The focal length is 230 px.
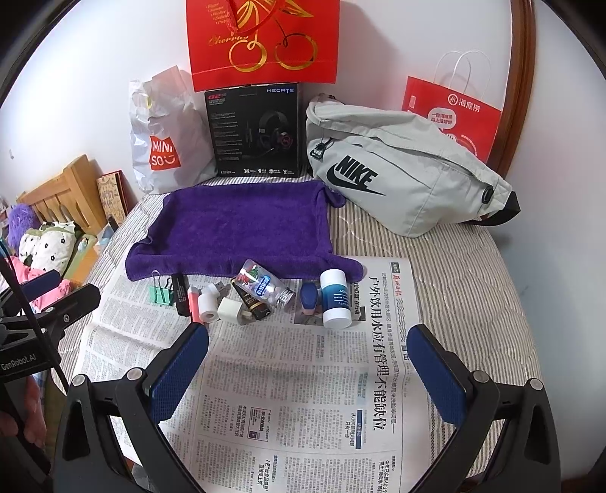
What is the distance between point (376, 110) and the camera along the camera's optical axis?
355mm

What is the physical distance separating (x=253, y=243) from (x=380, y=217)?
234 mm

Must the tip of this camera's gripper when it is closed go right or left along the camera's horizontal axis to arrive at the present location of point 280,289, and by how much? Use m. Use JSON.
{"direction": "left", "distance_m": 0.037}

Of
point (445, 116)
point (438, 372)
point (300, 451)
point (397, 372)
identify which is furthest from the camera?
point (445, 116)

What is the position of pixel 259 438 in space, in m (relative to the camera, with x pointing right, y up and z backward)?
(-0.054, -0.197, -0.194)

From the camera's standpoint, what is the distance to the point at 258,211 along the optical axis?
44.6 centimetres

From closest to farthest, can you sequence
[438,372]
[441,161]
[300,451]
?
[438,372] < [300,451] < [441,161]

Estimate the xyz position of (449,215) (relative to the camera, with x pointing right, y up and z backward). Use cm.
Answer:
(24.5, 7.3, -34.7)

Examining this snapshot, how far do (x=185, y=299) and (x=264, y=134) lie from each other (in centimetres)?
37.8

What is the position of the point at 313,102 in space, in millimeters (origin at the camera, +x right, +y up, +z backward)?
(11, 330, -416)

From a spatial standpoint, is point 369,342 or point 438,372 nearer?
point 438,372

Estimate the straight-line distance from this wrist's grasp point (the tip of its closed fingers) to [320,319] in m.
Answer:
0.180

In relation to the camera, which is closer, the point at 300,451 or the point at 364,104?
the point at 300,451

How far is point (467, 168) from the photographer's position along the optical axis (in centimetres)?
27.3

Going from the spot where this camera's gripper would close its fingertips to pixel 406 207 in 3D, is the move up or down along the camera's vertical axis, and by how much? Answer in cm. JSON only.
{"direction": "up", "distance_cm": 12.1}

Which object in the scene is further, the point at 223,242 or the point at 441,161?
the point at 223,242

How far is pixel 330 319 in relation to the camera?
10.73 inches

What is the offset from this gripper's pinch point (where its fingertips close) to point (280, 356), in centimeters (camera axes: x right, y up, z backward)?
(-3.5, -8.2, -13.3)

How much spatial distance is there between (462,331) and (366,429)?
0.662 feet

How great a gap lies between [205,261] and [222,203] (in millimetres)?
187

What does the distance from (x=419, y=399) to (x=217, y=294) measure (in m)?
0.305

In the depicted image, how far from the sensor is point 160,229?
388 millimetres

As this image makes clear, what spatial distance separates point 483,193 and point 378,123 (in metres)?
0.230

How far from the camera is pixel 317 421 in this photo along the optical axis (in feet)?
0.692

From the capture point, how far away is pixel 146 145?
40.7cm

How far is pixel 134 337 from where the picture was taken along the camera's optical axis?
0.260 metres

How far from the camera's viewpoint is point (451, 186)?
0.297 metres
